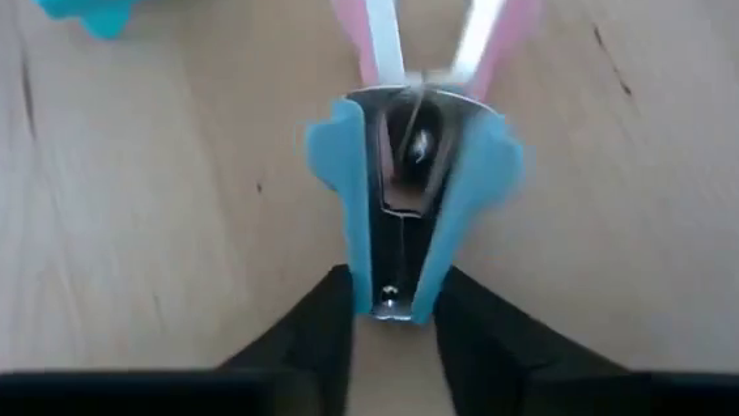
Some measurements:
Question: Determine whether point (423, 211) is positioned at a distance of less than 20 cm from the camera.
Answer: yes

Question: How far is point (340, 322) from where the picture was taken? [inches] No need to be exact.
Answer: 3 in

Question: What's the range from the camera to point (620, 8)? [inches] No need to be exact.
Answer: 5 in

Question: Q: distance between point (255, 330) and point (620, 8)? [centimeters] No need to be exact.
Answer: 13 cm

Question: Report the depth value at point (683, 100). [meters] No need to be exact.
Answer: 0.11 m

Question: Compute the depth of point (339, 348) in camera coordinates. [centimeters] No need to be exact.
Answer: 7 cm

